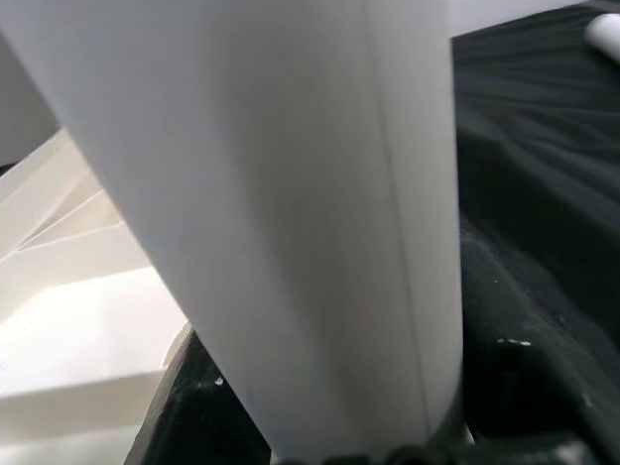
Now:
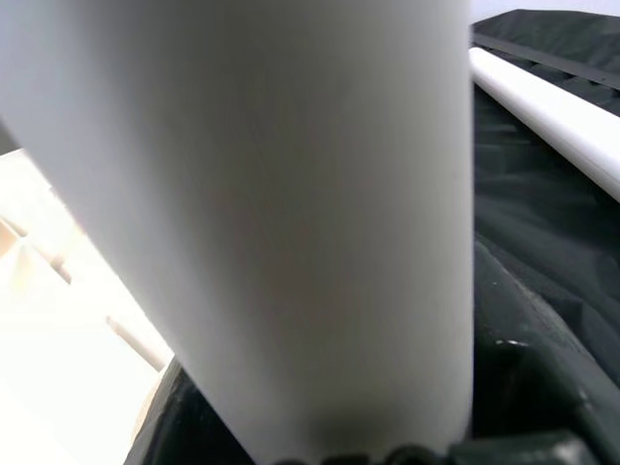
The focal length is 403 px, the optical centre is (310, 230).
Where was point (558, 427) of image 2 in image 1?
on the gripper
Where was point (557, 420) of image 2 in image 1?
on the gripper
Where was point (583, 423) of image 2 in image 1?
on the gripper
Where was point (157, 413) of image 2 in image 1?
on the gripper
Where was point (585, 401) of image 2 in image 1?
on the gripper
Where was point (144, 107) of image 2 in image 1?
out of view
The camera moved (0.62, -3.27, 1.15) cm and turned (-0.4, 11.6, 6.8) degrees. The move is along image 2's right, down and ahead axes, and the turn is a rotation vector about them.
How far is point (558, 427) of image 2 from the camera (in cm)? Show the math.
In image 1: it moves with the camera, so can't triangulate
Depth by eye ~ 6.2 cm
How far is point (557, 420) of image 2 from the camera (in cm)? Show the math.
In image 1: it moves with the camera, so can't triangulate
Depth by eye ~ 6.2 cm
